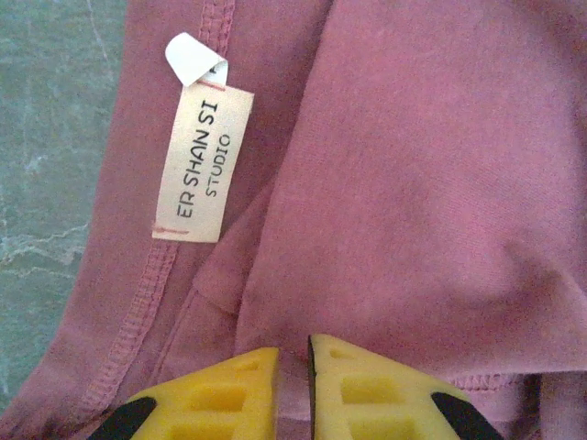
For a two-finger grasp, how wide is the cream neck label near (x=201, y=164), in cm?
1.7 cm, roughly.
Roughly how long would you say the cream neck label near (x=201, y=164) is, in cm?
It comes to about 4.0 cm.
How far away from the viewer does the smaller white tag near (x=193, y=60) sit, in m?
0.083 m.
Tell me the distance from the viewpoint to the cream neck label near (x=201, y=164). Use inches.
It's 3.5 in away.
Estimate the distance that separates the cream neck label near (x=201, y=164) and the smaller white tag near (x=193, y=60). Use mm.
The distance is about 24 mm.
